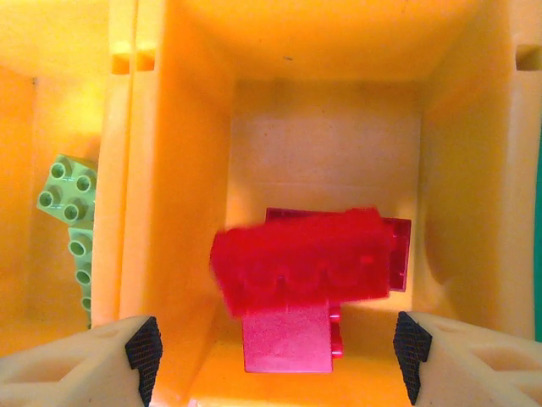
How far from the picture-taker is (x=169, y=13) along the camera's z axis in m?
0.105

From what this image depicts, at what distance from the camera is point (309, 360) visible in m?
0.139

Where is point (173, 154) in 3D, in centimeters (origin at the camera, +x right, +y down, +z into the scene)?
(-3.5, -1.7, 11.6)

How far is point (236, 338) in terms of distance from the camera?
17.0 centimetres

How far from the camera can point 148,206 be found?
0.340 feet

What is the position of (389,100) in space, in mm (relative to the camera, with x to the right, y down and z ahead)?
(59, -52, 167)

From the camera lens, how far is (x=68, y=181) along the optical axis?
0.171 metres

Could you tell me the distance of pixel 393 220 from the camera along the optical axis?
0.145 m

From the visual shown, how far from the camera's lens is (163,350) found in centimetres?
11.6

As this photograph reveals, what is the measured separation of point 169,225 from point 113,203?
0.020 meters

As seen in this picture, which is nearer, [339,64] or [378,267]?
[378,267]

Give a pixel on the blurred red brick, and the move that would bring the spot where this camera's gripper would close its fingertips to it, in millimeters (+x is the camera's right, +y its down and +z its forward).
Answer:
(301, 267), offset (9, -12, 30)

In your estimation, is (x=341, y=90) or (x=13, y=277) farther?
(x=13, y=277)

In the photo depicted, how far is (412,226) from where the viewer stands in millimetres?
163

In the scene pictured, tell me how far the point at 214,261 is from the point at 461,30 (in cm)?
12.1

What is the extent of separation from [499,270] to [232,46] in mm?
128

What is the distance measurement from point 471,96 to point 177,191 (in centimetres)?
10.7

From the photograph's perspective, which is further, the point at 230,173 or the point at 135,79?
the point at 230,173
